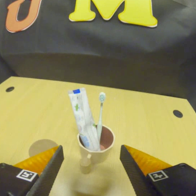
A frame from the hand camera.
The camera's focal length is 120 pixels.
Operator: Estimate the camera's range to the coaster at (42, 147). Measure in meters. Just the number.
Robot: 0.254
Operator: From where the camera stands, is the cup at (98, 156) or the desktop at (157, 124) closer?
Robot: cup
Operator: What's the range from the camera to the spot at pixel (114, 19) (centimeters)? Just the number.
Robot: 33.4
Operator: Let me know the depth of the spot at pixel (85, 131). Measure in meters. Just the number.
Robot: 0.202
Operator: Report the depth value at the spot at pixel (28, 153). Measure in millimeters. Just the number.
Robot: 227
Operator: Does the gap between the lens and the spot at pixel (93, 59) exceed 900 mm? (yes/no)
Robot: no
